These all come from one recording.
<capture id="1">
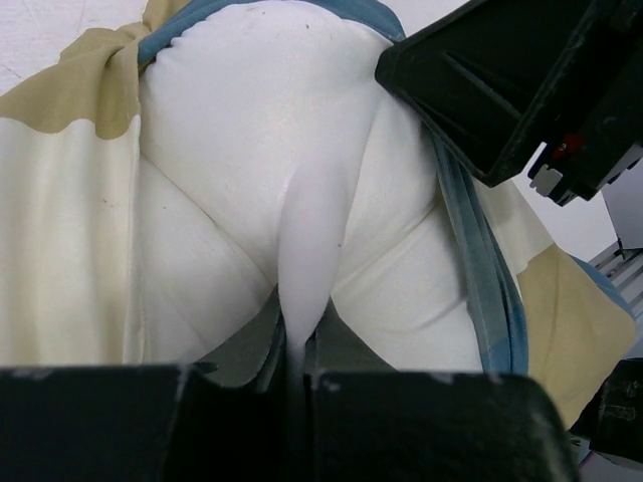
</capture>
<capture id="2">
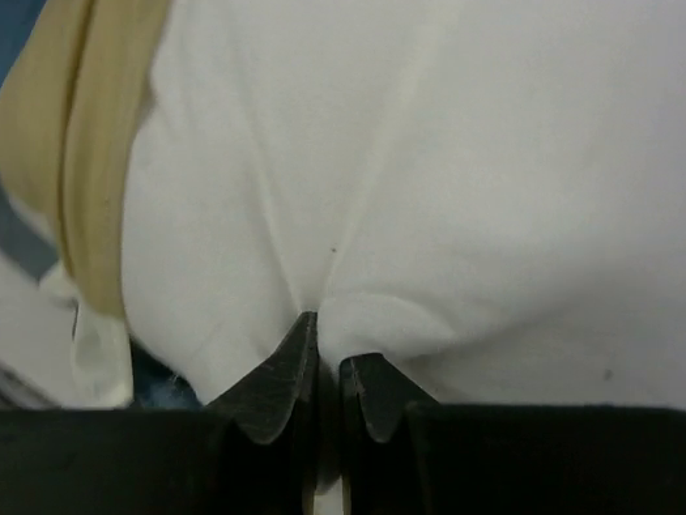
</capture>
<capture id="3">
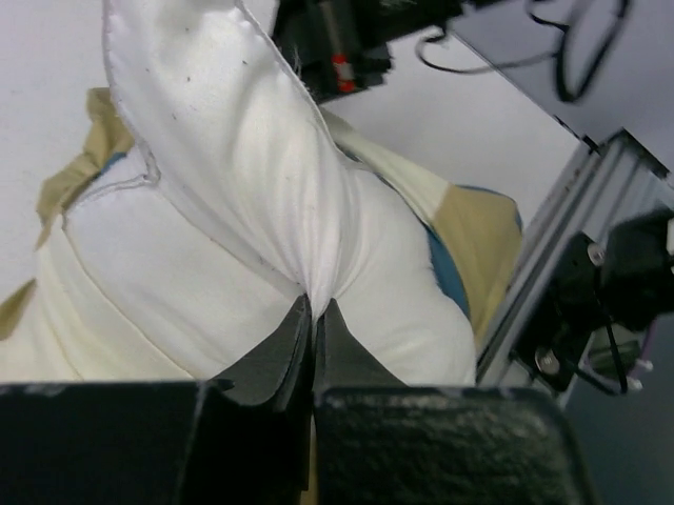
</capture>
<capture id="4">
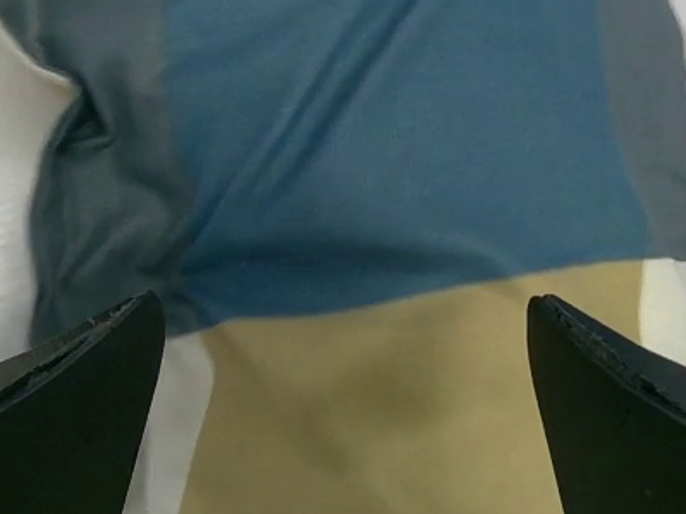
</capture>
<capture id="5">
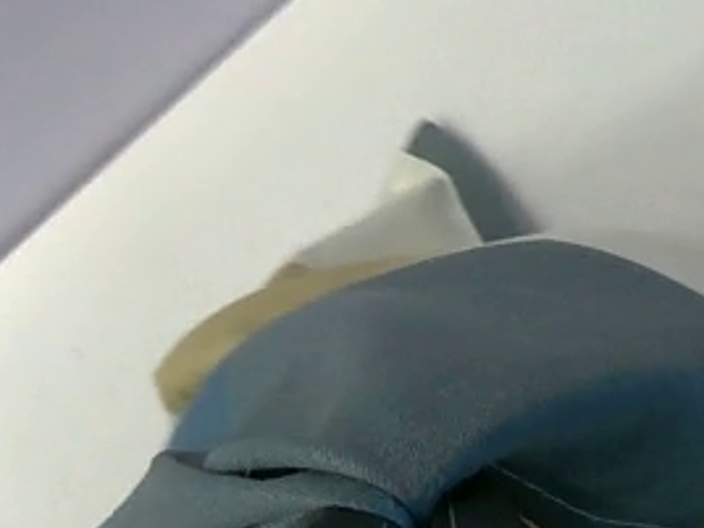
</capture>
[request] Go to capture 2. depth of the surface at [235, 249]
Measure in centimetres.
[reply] ~15.7cm
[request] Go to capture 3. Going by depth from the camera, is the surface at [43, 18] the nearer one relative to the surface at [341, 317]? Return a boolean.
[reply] false
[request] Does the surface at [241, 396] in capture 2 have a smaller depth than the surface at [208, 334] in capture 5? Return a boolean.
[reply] true
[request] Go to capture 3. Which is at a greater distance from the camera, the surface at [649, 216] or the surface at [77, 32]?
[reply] the surface at [77, 32]
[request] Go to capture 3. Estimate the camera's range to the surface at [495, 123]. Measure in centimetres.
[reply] ~54.3cm
